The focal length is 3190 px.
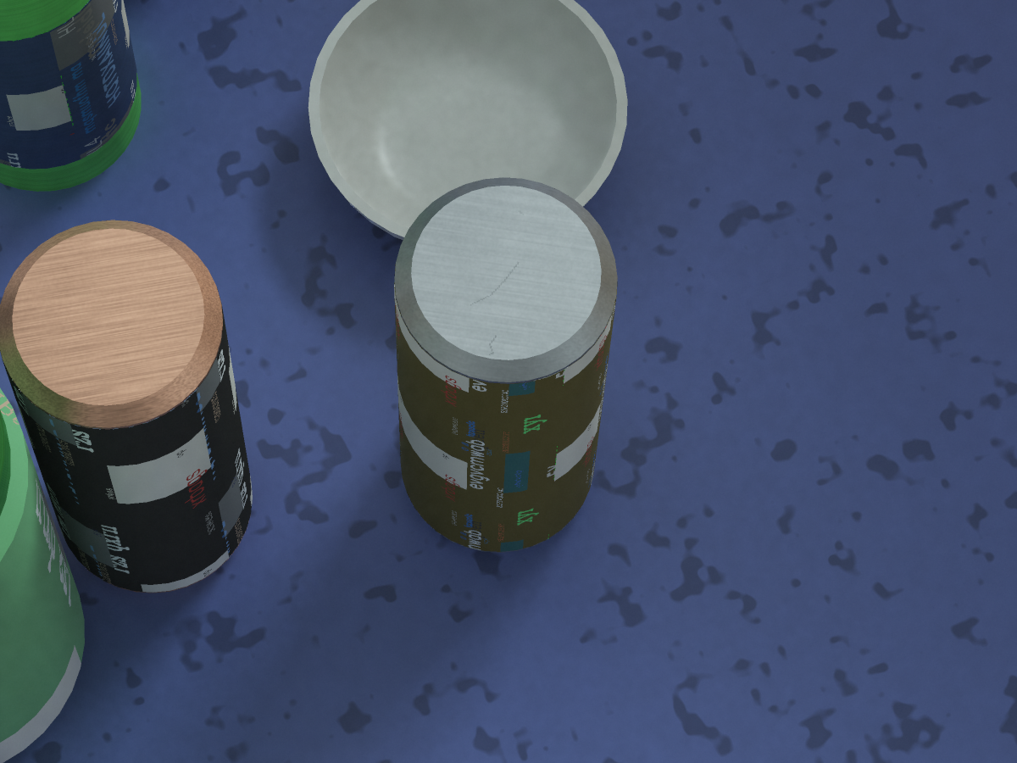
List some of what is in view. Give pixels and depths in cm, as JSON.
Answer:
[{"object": "bowl", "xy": [464, 102], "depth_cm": 91.5}]

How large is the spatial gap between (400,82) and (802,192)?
0.119 metres

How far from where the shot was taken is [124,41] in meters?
0.871

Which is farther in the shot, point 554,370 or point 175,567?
point 175,567

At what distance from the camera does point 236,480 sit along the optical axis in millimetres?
827

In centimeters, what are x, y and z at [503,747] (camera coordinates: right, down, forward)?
(-0.1, 9.7, 84.9)

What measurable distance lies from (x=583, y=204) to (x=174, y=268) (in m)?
0.162

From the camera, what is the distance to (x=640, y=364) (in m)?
0.891

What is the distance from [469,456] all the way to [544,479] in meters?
0.028

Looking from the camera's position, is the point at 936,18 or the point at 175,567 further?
the point at 936,18

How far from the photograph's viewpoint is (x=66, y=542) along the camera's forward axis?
33.86 inches

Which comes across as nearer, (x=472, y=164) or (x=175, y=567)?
(x=175, y=567)

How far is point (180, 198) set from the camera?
906 millimetres

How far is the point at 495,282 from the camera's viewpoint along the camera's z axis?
0.753 meters

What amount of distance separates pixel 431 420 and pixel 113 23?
0.150m

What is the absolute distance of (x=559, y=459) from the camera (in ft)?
2.658

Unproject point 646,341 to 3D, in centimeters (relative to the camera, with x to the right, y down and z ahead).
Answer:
(3.9, -1.1, 89.3)

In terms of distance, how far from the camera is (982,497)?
2.881 feet
